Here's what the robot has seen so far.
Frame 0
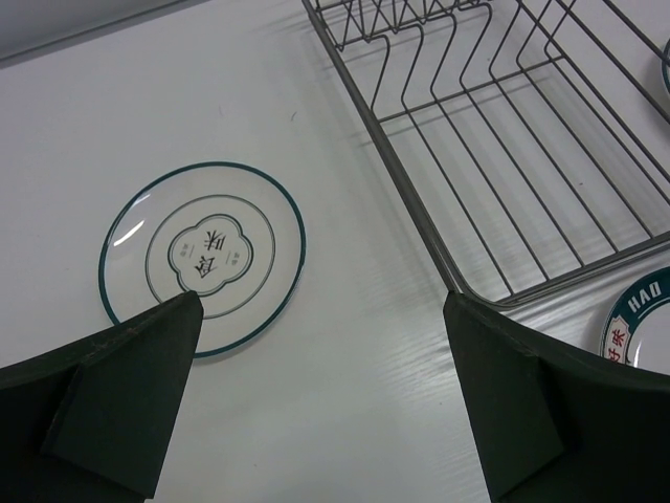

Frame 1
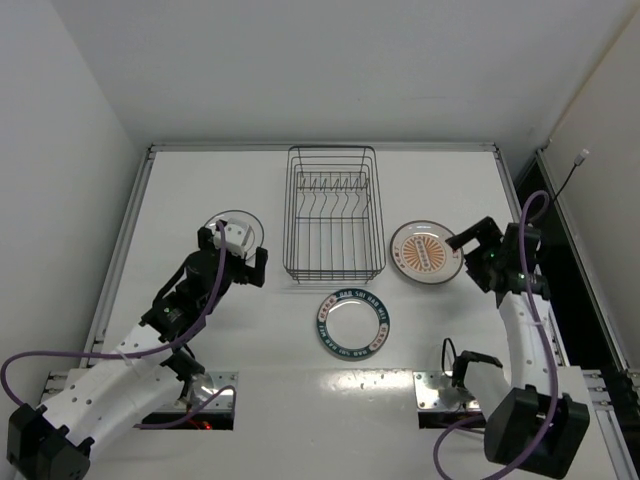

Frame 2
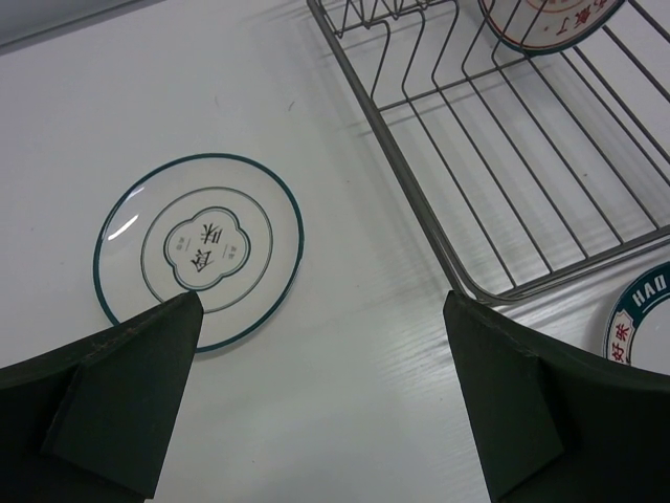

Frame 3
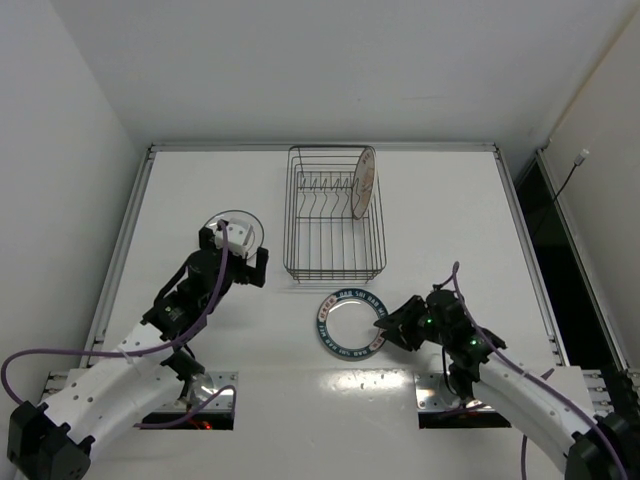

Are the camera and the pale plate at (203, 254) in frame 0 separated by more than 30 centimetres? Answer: yes
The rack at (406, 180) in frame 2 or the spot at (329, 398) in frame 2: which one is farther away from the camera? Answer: the rack at (406, 180) in frame 2
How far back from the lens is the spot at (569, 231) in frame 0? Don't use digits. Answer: thirty-five centimetres
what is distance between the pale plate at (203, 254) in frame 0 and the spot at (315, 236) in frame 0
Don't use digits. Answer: ten centimetres
